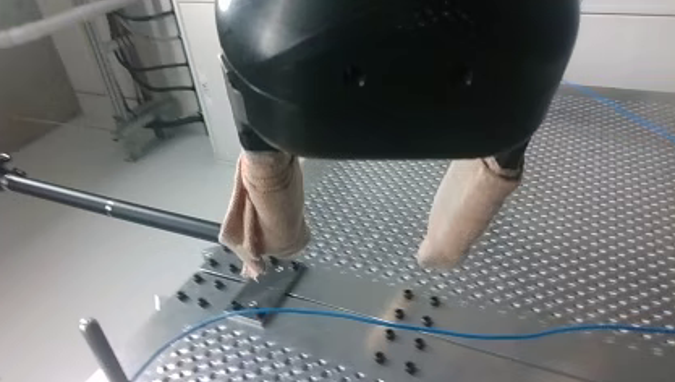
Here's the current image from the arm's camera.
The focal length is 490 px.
### Nearer to camera: the spot at pixel [235, 152], or the spot at pixel [609, 358]?
spot at pixel [609, 358]

### Nearer to camera: the dark rod at [106, 207], or the spot at pixel [135, 230]?
dark rod at [106, 207]

### Nearer to camera: the spot at pixel [8, 84], or the spot at pixel [624, 39]?
spot at pixel [624, 39]

### Let me know the depth of the spot at pixel [201, 140]. Answer in m.
2.43

### At what distance from the camera does the spot at pixel [81, 144] appear? Answer in m.
2.48

### Estimate the real-world distance between the spot at pixel [201, 140] and the dark rod at [106, 207]. Answer in m.
1.68

